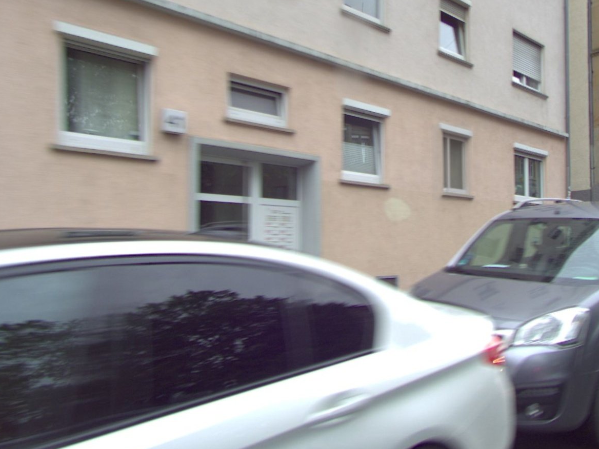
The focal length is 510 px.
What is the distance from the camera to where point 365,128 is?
9.72m

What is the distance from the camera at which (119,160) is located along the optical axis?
6183 mm

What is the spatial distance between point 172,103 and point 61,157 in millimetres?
1494

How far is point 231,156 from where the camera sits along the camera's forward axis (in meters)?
7.39

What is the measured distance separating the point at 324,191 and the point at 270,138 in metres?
1.24

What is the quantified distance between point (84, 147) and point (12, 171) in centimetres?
76

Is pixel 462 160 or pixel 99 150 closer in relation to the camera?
pixel 99 150

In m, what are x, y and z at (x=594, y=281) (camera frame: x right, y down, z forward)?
(2.15, 0.40, 3.58)

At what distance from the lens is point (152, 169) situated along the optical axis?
6433mm

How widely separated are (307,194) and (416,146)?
2688 mm

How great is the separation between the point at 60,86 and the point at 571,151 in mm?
15328

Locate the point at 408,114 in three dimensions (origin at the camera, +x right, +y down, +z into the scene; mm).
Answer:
(2035, -1965, 9350)

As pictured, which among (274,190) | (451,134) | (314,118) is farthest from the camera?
(451,134)

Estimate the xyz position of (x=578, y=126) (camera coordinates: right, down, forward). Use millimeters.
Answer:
(9063, -3069, 16004)

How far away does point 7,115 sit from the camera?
550cm

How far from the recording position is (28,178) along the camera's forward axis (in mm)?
5614

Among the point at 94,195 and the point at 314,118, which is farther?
the point at 314,118

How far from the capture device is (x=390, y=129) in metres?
9.03

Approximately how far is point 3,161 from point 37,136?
43 cm

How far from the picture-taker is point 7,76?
553cm

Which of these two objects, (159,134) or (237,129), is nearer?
(159,134)

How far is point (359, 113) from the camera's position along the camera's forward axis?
28.6 feet

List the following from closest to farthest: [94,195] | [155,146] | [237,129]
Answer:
1. [94,195]
2. [155,146]
3. [237,129]
